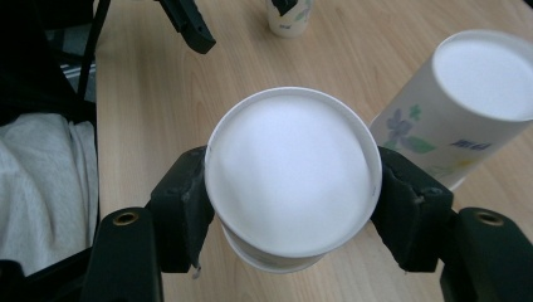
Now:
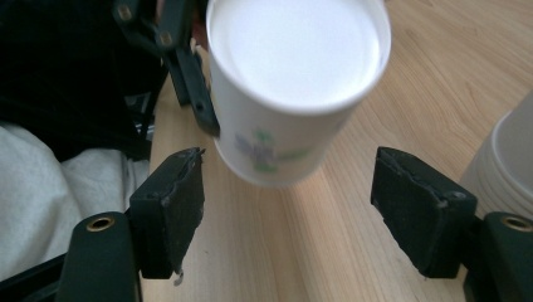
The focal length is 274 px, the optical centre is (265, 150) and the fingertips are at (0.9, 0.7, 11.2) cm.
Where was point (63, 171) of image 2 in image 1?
[6, 145]
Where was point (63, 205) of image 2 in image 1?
[17, 180]
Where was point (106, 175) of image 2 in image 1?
[52, 144]
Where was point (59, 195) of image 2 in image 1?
[11, 171]
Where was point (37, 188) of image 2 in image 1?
out of view
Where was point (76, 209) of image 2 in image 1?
[30, 181]
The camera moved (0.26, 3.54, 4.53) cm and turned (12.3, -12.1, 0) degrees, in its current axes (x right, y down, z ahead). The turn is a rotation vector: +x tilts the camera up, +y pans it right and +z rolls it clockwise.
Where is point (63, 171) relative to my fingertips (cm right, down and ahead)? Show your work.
Match in image 1: (6, 145)
Lens distortion: small
Corrected for the turn = (6, 145) rotated by (-12.3, 12.1, 0) degrees = (95, 201)
Parallax in x = 95 - 63 = 32 px
Pixels from centre = 95 - 265 = -170 px
Depth = (focal length * move right - pixels from centre * move ahead) / parallax = (274 * 0.26 - (-170) * 4.53) / 32 = (71.24 - (-770.1)) / 32 = 841.34 / 32 = 26.3 cm
Right of the camera ≈ -19.6 cm
Down from the camera ≈ 2.0 cm
Offset = (right, down, depth) - fingertips = (-19.6, 2.0, 26.3) - (0.9, 0.7, 11.2) = (-20.5, 1.3, 15.1) cm
Would closing now pinch that exact spot? no
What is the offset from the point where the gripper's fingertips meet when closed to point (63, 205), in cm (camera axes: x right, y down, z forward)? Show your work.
Match in image 1: (17, 180)
Lens distortion: small
Corrected for the turn = (17, 180) rotated by (-12.3, 12.1, 0) degrees = (99, 233)
Parallax in x = 99 - 63 = 36 px
Pixels from centre = 99 - 265 = -166 px
Depth = (focal length * move right - pixels from centre * move ahead) / parallax = (274 * 0.26 - (-166) * 4.53) / 36 = (71.24 - (-751.98)) / 36 = 823.22 / 36 = 22.9 cm
Right of the camera ≈ -17.1 cm
Down from the camera ≈ 4.6 cm
Offset = (right, down, depth) - fingertips = (-17.1, 4.6, 22.9) - (0.9, 0.7, 11.2) = (-18.0, 3.9, 11.7) cm
Would closing now pinch that exact spot? no
